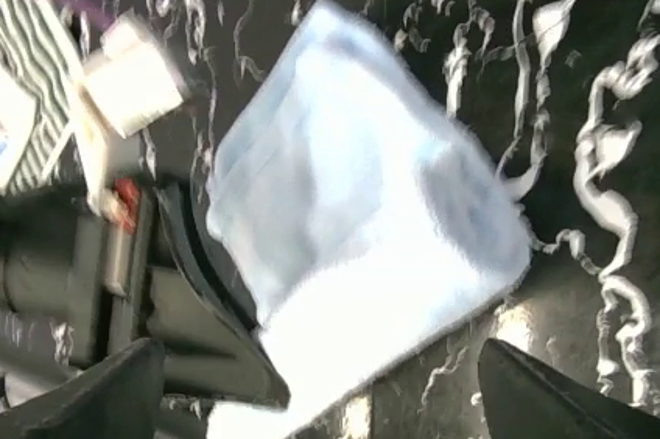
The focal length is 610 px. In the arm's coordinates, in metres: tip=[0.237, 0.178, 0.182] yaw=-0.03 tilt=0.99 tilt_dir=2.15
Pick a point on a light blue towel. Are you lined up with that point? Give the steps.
Light blue towel: at (312, 228)
Going straight down, the gripper lands at: (572, 279)
Gap right in the picture ~ -0.113 m
Gap up in the picture ~ 0.024 m
Picture right, in the arm's axes = (cos(yaw), sin(yaw)) = (cos(-0.03), sin(-0.03)) = (1.000, -0.030)
Picture up, in the arm's axes = (-sin(yaw), cos(yaw)) = (0.030, 1.000)
Move = gap right * picture right + gap up * picture up = -0.113 * (1.000, -0.030) + 0.024 * (0.030, 1.000) = (-0.112, 0.027) m
Goal = tip + move = (0.237, 0.178) + (-0.112, 0.027) = (0.125, 0.205) m
Distance to move = sqrt((-0.112)**2 + 0.027**2) = 0.115 m
Lined up (within 0.02 m)? 0.115 >= 0.02, so no
